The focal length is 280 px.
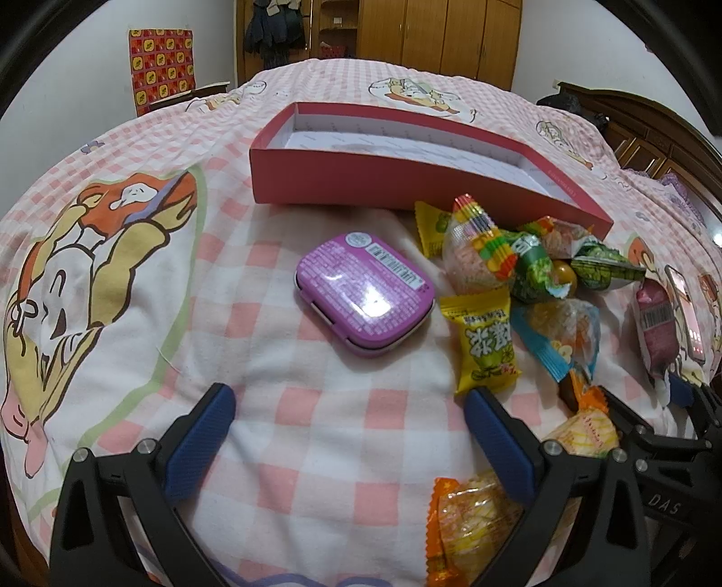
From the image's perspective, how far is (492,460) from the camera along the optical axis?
7.4cm

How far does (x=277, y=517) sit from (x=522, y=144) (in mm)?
381

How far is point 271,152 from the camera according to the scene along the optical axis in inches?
4.76

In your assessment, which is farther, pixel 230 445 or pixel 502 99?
pixel 502 99

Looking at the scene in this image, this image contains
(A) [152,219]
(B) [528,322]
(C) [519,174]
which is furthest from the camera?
(C) [519,174]

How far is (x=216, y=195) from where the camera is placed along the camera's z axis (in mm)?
147

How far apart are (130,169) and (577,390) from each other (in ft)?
1.307

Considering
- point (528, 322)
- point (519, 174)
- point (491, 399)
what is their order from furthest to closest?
point (519, 174)
point (528, 322)
point (491, 399)

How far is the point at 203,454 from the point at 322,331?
68 millimetres

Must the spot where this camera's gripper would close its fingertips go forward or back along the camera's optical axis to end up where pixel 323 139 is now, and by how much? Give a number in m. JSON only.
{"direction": "forward", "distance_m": 0.089}

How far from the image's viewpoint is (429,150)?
233mm

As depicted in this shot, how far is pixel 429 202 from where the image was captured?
0.146 meters

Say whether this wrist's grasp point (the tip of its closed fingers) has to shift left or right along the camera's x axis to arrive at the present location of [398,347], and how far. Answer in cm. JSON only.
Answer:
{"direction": "right", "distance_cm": 2.1}

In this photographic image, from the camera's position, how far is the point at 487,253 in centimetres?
10.0

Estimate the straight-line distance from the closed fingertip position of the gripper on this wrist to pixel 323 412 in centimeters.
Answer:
3.7

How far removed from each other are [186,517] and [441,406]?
105 millimetres

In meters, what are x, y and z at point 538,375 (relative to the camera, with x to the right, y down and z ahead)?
(0.091, 0.032, 0.107)

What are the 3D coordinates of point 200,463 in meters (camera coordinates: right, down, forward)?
(-0.049, 0.051, 0.071)

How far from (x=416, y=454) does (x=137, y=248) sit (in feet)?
0.580

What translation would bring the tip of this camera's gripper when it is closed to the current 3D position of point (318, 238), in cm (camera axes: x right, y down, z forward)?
(-1.6, -7.3, 1.4)

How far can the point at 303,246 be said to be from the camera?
0.462 feet

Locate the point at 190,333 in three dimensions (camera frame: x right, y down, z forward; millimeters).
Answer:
(-70, 11, 108)

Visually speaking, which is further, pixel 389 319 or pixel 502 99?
pixel 502 99

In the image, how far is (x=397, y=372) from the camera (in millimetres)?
107

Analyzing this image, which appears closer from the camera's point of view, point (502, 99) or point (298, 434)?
point (298, 434)

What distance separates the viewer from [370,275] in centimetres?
11.9
